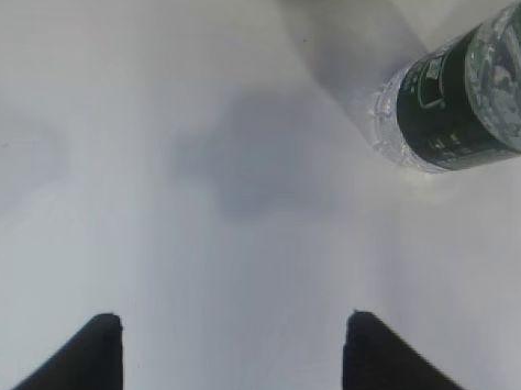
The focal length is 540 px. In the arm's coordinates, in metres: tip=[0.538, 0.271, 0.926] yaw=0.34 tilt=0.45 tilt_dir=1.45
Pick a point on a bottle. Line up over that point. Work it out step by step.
Bottle: pixel (491, 98)
Going straight down, the gripper lands at: (169, 286)
Offset right in the picture ≈ 0.103 m
Offset up in the picture ≈ 0.074 m
Picture right, in the arm's axes = (cos(yaw), sin(yaw)) = (cos(0.34), sin(0.34)) = (0.943, 0.333)
Picture up, in the arm's axes = (-sin(yaw), cos(yaw)) = (-0.333, 0.943)
Move = offset right × picture right + offset up × picture up = 0.103 × (0.943, 0.333) + 0.074 × (-0.333, 0.943) = (0.072, 0.104) m
Goal = tip + move = (0.538, 0.271) + (0.072, 0.104) = (0.610, 0.375) m
Distance to move = √(0.072² + 0.104²) = 0.126 m
Lined up already (within 0.02 m)? 0.126 ≥ 0.02, so no
